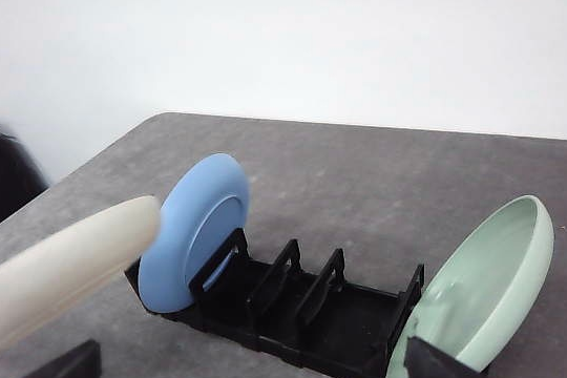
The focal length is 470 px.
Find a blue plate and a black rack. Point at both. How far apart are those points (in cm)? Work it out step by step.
Blue plate: at (206, 205), depth ≈ 49.1 cm
Black rack: at (332, 326), depth ≈ 52.2 cm
Offset in the image plane ≈ 18.8 cm
Depth offset = 52.2 - 49.1 = 3.1 cm
Distance = √(offset in the image plane² + depth offset²) = √(18.8² + 3.1²) = 19.1 cm
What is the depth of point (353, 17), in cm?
74.0
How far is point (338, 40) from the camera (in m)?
0.78
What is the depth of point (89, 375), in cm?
11.3
